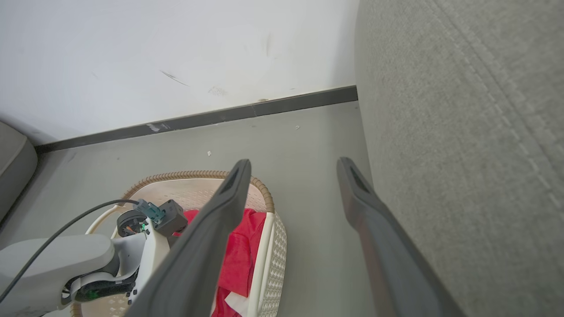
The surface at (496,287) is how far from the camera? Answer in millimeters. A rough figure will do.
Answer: 72 mm
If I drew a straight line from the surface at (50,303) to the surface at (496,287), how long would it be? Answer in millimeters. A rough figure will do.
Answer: 327 mm
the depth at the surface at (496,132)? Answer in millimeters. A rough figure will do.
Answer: 82 mm
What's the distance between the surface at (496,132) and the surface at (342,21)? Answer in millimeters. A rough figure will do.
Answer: 368 mm
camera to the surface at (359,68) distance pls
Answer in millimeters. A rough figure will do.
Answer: 286 mm
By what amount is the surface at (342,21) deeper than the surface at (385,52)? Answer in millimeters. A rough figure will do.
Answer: 201 mm
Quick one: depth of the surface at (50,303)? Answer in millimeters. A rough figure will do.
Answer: 191 mm
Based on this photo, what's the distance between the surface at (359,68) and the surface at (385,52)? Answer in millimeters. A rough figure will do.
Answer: 117 mm
